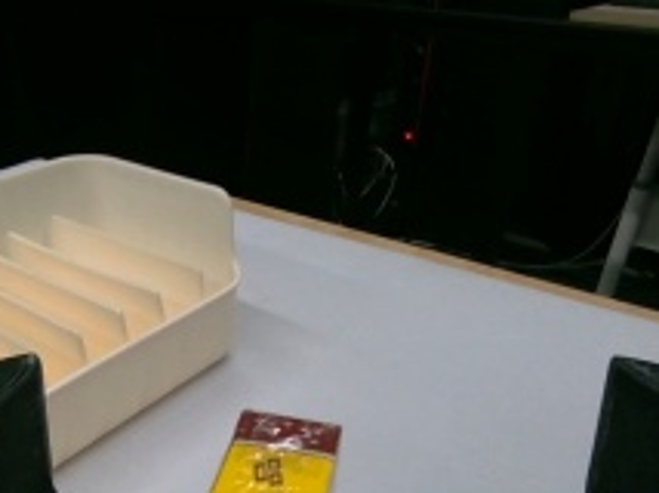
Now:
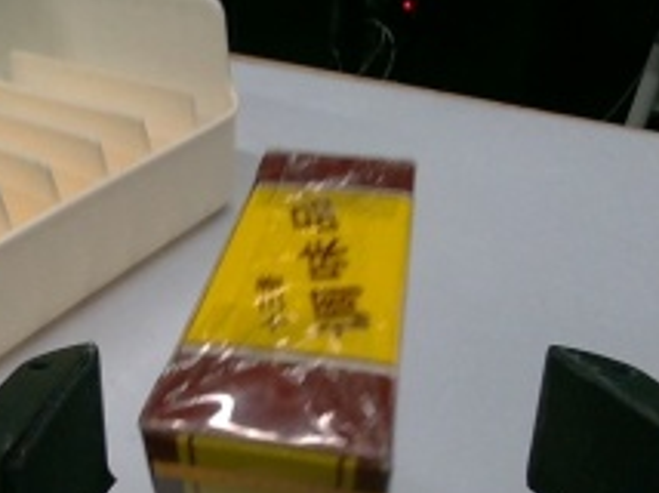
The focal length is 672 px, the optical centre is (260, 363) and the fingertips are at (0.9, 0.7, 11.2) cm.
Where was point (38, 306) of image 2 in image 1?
[61, 446]
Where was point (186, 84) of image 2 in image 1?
[196, 260]
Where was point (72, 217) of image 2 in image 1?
[94, 376]
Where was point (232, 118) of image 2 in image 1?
[234, 289]
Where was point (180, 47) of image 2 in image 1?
[192, 225]
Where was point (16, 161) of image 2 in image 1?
[52, 327]
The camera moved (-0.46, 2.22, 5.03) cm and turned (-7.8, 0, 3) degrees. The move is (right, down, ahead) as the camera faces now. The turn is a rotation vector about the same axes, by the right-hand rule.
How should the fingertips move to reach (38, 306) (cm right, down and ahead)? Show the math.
Same point in image 1: (61, 446)
Lens distortion: small
With the camera's turn undone = (61, 446) rotated by (7.8, 0, -3) degrees = (65, 364)
Shift in y = 364 − 306 = 58 px
Pixels from centre = 364 − 363 = 1 px
Depth = (focal length × move down − pixels from centre × move ahead) ÷ shift = (672 × 2.22 − 1 × 5.03) ÷ 58 = (1491.84 − 5.03) ÷ 58 = 1486.81 ÷ 58 = 25.6 cm
Right of the camera = (x − centre x) × depth ÷ focal length = (38 − 260) × 25.6 ÷ 672 = -8.5 cm
Down from the camera = (y − centre y) × depth ÷ focal length = (306 − 363) × 25.6 ÷ 672 = -2.2 cm
From the fingertips = (right, down, depth) − fingertips = (-8.5, -2.2, 25.6) − (0.9, 0.7, 11.2) = (-9.4, -2.9, 14.4) cm
Between the fingers? no
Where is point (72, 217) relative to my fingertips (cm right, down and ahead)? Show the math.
Same point in image 1: (94, 376)
Lens distortion: small
With the camera's turn undone = (94, 376) rotated by (7.8, 0, -3) degrees = (92, 293)
Shift in y = 293 − 217 = 76 px
Pixels from centre = 293 − 363 = -70 px
Depth = (focal length × move down − pixels from centre × move ahead) ÷ shift = (672 × 2.22 − (-70) × 5.03) ÷ 76 = (1491.84 − (-352.1)) ÷ 76 = 1843.94 ÷ 76 = 24.3 cm
Right of the camera = (x − centre x) × depth ÷ focal length = (72 − 260) × 24.3 ÷ 672 = -6.8 cm
Down from the camera = (y − centre y) × depth ÷ focal length = (217 − 363) × 24.3 ÷ 672 = -5.3 cm
From the fingertips = (right, down, depth) − fingertips = (-6.8, -5.3, 24.3) − (0.9, 0.7, 11.2) = (-7.7, -6.0, 13.1) cm
Between the fingers? no
